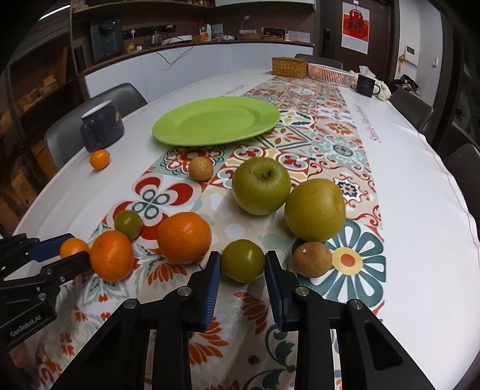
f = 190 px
**If some code reports x(the brown kiwi-like fruit at (310,259)) < x(the dark blue ceramic mug) for this photo, which way across the image, left or right, does its x-axis run?
(A) right (B) left**
B

**Measuring in pixels up from the bottom edge of the photo, is the brown kiwi-like fruit at (310,259) at a lesser height than the green apple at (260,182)?
(A) no (B) yes**
B

**If the image were mirrored left-to-right, which side would the dark blue ceramic mug be on relative to the brown kiwi-like fruit at (310,259), left or right?
(A) right (B) left**
A

